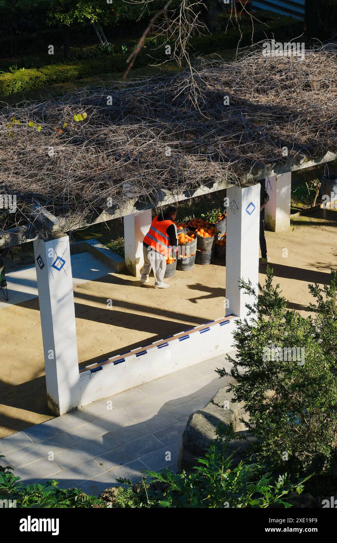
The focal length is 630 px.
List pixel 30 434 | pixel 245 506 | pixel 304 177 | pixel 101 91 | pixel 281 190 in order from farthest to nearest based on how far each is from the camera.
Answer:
pixel 304 177 > pixel 281 190 > pixel 101 91 > pixel 30 434 > pixel 245 506

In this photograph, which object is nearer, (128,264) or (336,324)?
(336,324)

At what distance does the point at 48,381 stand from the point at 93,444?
112 centimetres

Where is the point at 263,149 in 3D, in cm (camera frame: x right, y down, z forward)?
(142, -181, 938)

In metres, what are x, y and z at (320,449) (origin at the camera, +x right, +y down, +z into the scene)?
(1.41, 1.66, 5.89)

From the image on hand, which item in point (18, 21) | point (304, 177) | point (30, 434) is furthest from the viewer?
point (18, 21)

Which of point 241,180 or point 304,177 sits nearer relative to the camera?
point 241,180

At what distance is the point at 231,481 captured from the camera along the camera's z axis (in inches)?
221

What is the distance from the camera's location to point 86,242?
13.5 metres

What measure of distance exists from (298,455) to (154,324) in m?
4.97

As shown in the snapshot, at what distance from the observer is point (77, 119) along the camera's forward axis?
8.66 metres

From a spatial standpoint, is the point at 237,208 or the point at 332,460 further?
the point at 237,208

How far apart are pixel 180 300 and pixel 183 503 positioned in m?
6.17

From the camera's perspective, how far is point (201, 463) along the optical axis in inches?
271

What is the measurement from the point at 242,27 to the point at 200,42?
222 cm

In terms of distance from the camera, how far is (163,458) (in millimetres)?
7770

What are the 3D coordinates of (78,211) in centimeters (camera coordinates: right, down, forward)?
(-112, -74, 780)

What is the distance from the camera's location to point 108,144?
909cm

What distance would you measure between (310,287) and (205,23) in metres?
17.4

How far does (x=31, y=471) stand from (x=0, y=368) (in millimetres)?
2458

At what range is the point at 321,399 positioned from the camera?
19.2 ft

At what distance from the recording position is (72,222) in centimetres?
781

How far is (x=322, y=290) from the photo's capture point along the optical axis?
6.68m
